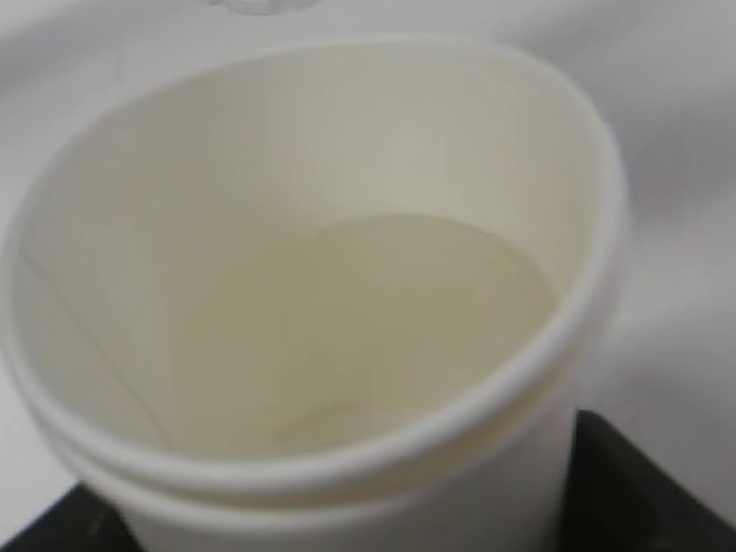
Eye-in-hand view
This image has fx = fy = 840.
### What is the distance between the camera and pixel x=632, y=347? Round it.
20 cm

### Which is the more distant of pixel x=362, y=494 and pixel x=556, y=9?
pixel x=556, y=9

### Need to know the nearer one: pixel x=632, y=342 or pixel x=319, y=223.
pixel x=319, y=223

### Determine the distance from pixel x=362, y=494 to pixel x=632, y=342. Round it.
14 cm

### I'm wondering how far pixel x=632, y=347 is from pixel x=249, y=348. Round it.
10 cm

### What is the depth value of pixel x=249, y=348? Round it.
14 cm

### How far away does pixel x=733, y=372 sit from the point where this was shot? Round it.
18 cm

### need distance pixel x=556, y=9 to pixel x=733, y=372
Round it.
18 cm

